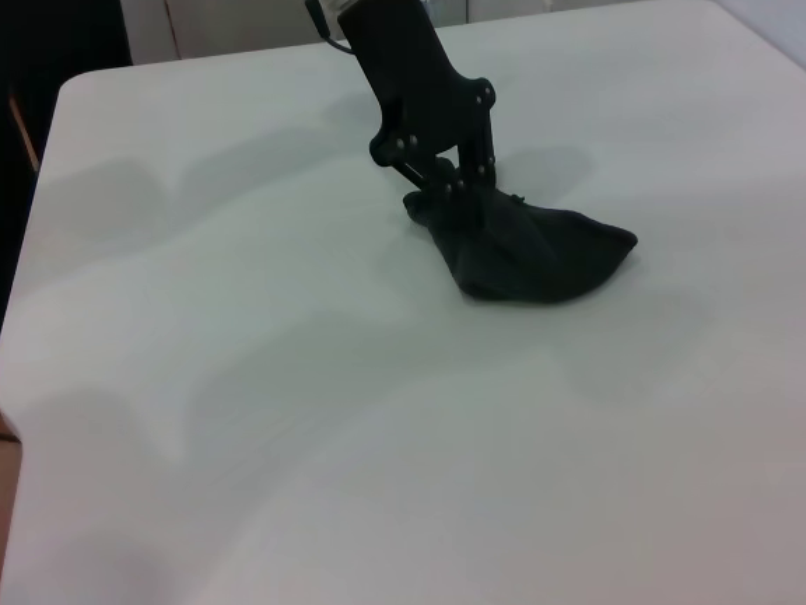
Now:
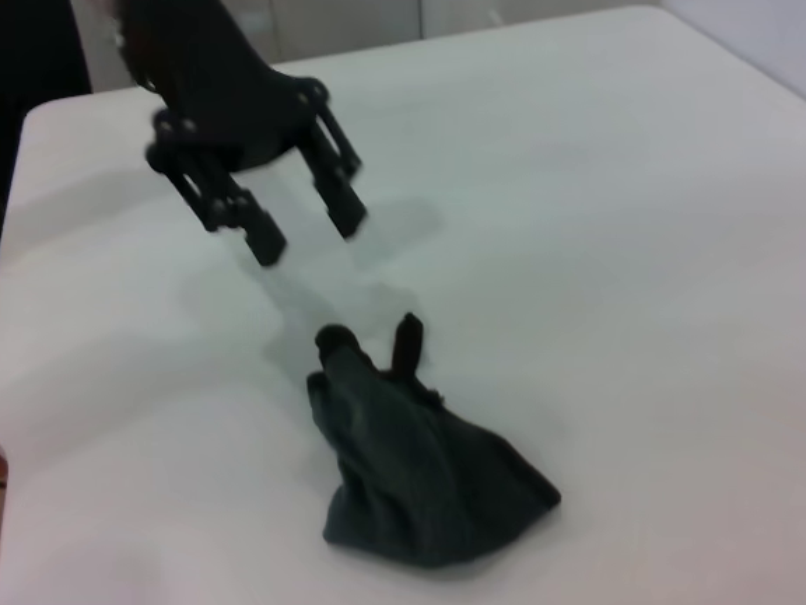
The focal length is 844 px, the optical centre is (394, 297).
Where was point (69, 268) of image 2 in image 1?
[95, 244]
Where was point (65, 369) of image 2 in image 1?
[85, 347]
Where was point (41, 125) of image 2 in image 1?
[76, 96]
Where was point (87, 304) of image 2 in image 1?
[110, 282]
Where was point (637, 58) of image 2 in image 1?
[681, 54]
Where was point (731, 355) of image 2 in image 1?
[755, 372]
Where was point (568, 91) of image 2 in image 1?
[608, 86]
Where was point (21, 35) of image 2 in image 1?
out of view
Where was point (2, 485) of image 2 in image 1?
hidden
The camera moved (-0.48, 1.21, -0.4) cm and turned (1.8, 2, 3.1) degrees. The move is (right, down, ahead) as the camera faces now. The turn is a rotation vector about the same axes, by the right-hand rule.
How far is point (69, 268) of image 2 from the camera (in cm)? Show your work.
In image 1: (95, 244)
Lens distortion: small
With the camera's turn undone = (95, 244) rotated by (-1.8, -2, -3.1) degrees = (60, 287)
Shift in y = 287 − 268 = 19 px
Pixels from centre = 287 − 297 = -10 px
Depth = (focal length × move down − pixels from centre × move ahead) ÷ shift = (844 × 1.21 − (-10) × (-0.4)) ÷ 19 = (1021.24 − 4) ÷ 19 = 1017.24 ÷ 19 = 53.5 cm
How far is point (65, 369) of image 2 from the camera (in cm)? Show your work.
In image 1: (85, 347)
Lens distortion: small
With the camera's turn undone = (85, 347) rotated by (-1.8, -2, -3.1) degrees = (54, 392)
Shift in y = 392 − 369 = 23 px
Pixels from centre = 392 − 297 = 95 px
Depth = (focal length × move down − pixels from centre × move ahead) ÷ shift = (844 × 1.21 − 95 × (-0.4)) ÷ 23 = (1021.24 − (-38)) ÷ 23 = 1059.24 ÷ 23 = 46.1 cm
